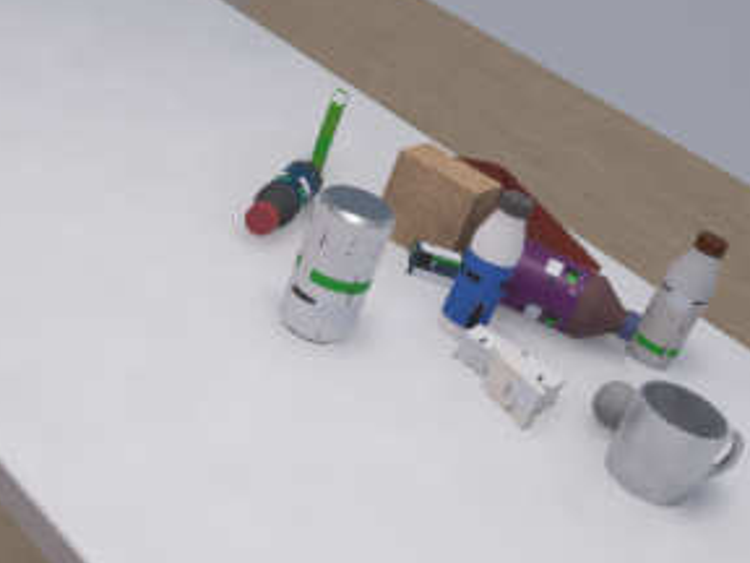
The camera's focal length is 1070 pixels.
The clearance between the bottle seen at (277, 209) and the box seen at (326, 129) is 1.5 in.
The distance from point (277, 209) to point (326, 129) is 6.4 in.
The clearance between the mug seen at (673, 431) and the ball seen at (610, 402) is 0.4 in.
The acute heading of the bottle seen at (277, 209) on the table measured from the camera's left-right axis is 75°.
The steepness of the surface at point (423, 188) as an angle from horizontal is 90°.
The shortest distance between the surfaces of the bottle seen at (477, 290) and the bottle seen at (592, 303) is 1.8 in.
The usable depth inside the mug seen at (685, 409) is 2.6 in.
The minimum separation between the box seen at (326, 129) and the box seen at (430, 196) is 3.3 in.
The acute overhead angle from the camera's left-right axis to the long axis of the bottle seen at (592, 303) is 18°.
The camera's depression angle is 26°.
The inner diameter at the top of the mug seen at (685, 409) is 2.9 in.
